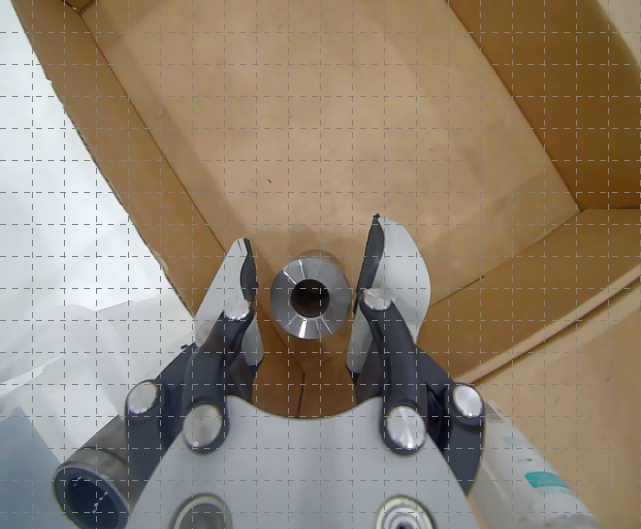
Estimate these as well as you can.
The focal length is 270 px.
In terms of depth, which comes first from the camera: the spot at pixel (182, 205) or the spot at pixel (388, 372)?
spot at pixel (388, 372)
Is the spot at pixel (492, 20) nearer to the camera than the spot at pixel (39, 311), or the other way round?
spot at pixel (492, 20)
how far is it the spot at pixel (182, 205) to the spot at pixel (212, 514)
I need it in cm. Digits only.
15.1
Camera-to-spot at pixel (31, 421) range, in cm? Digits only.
21.0
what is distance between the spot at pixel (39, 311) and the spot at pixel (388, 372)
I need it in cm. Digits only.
26.7
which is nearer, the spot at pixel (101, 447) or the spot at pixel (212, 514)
spot at pixel (212, 514)
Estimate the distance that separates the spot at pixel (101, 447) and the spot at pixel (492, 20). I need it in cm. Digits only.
30.4
